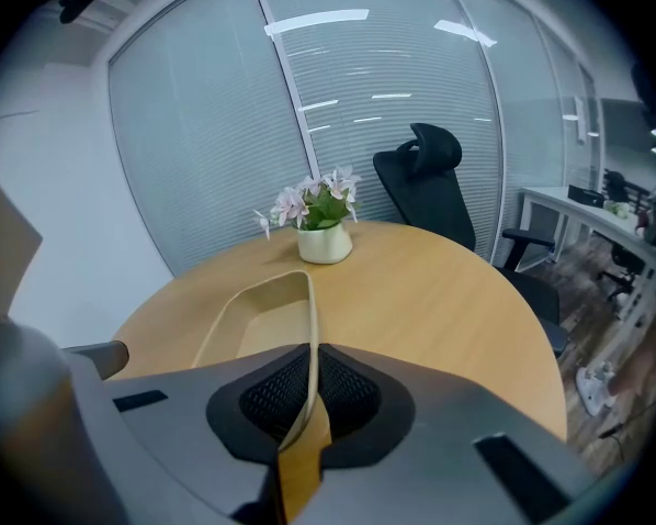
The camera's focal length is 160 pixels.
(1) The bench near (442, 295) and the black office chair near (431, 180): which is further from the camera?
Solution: the black office chair
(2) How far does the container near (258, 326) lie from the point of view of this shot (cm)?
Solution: around 17.1 cm
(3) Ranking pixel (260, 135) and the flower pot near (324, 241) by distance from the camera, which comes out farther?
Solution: pixel (260, 135)
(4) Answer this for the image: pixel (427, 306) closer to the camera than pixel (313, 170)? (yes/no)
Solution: yes
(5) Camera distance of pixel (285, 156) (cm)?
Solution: around 60.2 cm
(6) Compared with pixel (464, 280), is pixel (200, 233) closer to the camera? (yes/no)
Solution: no
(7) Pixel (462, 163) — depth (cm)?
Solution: around 62.8 cm
